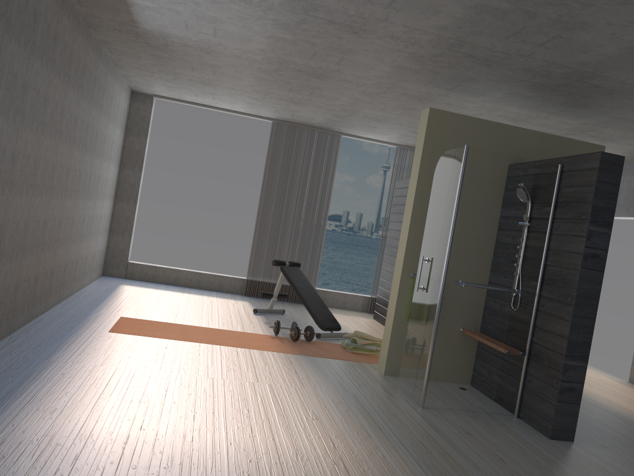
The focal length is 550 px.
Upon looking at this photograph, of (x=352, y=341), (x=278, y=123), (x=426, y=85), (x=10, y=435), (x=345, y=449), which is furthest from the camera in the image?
(x=278, y=123)

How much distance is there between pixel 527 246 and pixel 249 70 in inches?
131

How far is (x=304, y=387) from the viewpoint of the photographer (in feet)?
14.2

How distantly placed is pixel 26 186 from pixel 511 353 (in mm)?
4014

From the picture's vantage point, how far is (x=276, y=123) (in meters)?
8.45

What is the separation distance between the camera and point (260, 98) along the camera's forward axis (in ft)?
23.2

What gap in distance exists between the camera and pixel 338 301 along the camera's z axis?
888 centimetres

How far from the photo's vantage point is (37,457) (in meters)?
2.54

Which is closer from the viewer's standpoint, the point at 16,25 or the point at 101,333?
the point at 16,25

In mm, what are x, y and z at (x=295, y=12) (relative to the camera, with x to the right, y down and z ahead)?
(-155, -1633, 3984)

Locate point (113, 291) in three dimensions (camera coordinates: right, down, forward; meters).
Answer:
(-2.61, 0.69, 7.05)

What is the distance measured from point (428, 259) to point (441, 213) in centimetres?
40

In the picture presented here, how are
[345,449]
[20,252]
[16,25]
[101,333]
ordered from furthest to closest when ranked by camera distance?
[101,333], [20,252], [16,25], [345,449]

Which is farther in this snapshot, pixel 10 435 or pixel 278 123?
pixel 278 123

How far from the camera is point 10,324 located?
4370 millimetres

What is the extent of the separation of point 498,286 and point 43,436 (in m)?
3.29

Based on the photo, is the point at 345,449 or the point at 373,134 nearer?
the point at 345,449

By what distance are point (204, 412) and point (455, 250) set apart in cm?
221

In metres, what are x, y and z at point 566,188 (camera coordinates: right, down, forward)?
(1.96, -0.39, 4.33)

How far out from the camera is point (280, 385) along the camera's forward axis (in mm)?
4254

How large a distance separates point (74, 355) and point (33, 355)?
280 mm

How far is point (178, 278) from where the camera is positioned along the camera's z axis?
8.38 metres

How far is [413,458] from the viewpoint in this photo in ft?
10.7
